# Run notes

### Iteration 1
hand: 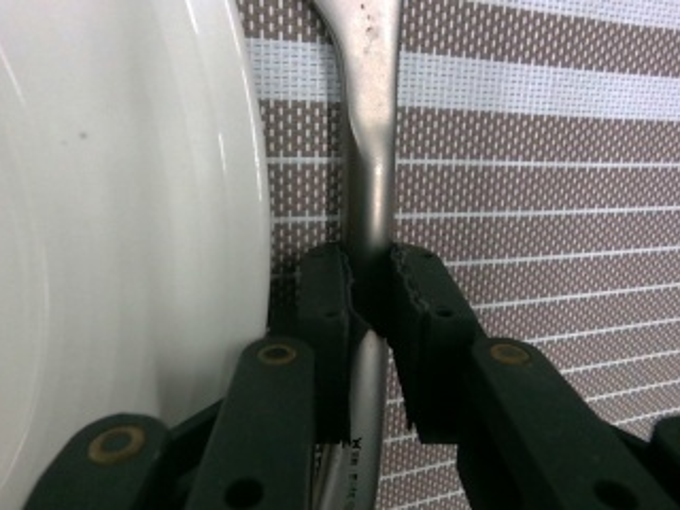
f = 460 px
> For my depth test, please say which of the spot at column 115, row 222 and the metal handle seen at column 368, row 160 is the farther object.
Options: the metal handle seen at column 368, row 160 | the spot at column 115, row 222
the metal handle seen at column 368, row 160
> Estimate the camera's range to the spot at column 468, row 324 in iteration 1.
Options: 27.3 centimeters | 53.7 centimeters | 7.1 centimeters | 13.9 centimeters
7.1 centimeters

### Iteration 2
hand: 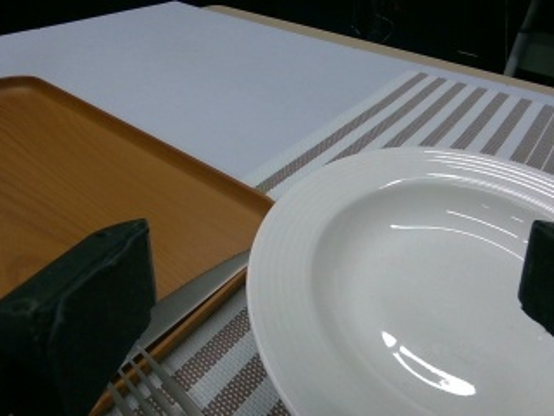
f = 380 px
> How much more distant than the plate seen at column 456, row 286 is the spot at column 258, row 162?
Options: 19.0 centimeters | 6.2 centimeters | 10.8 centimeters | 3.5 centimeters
10.8 centimeters

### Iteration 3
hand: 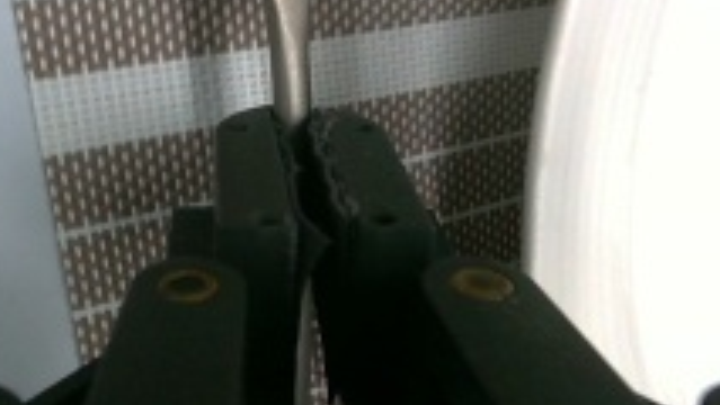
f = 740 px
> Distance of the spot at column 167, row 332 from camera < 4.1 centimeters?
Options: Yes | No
No
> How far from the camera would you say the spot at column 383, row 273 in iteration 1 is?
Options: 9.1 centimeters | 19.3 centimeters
9.1 centimeters

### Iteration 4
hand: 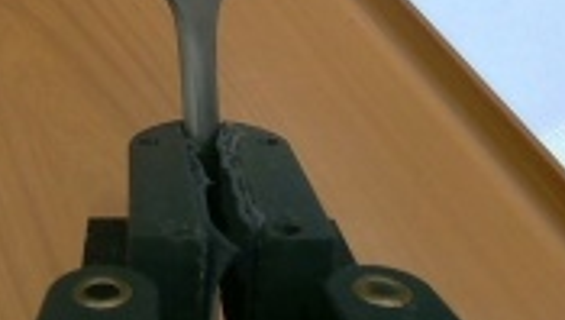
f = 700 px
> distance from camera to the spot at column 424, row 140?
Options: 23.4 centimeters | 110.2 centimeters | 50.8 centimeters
23.4 centimeters
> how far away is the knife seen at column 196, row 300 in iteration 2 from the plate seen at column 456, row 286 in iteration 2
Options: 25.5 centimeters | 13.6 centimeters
13.6 centimeters
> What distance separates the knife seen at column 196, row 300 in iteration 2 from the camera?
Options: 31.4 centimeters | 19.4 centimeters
19.4 centimeters
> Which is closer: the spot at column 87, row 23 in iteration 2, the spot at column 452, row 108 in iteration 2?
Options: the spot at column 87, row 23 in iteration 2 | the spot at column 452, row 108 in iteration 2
the spot at column 452, row 108 in iteration 2
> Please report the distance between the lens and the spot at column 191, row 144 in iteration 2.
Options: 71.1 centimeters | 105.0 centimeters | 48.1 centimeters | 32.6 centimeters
32.6 centimeters
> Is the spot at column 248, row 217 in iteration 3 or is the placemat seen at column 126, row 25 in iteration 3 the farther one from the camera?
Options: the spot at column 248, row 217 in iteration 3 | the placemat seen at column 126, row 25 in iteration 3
the placemat seen at column 126, row 25 in iteration 3
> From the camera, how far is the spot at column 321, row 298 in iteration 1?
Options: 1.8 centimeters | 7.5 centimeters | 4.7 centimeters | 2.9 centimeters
7.5 centimeters
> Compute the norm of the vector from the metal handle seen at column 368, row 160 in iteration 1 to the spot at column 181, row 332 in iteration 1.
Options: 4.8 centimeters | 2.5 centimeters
4.8 centimeters
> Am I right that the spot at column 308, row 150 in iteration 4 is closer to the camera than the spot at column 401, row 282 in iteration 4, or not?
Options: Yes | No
No
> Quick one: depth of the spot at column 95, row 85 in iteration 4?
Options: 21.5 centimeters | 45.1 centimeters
21.5 centimeters
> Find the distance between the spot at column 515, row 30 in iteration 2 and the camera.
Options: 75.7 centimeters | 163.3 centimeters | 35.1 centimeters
163.3 centimeters
